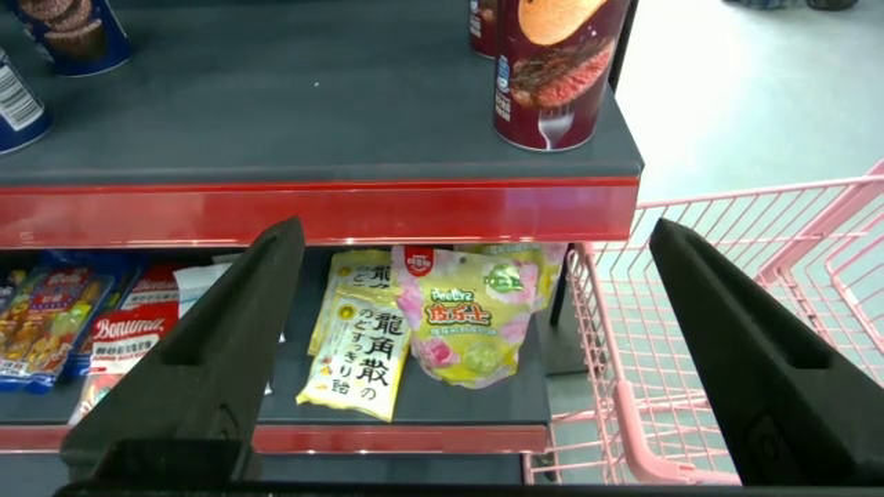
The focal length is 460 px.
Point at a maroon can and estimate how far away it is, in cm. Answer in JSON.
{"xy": [560, 33], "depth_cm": 22.7}
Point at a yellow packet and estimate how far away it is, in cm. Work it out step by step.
Position in the image: (354, 378)
Edges: (344, 409), (370, 295)
Size in the image = √((370 - 344)² + (409 - 295)²) = 117 px
Actual size ≈ 16.7 cm
Distance from the camera = focal length · actual size / size in the image = 460 · 16.7 / 117 = 65.7 cm
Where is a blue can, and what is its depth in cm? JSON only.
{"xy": [75, 32], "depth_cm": 35.4}
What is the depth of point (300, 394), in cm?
60.4
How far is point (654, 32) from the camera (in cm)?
242.9
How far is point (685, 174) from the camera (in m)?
1.737
